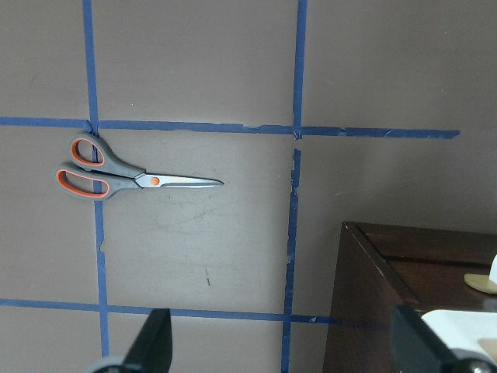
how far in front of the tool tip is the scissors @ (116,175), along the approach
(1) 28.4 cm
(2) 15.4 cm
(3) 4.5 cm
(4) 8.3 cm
(1) 28.4 cm

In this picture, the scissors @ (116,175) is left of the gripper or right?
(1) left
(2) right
(1) left

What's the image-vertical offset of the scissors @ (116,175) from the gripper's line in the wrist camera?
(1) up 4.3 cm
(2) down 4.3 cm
(1) up 4.3 cm

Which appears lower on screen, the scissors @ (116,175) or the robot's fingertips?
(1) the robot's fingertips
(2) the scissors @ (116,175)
(1) the robot's fingertips

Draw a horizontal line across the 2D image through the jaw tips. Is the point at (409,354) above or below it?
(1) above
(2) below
(2) below

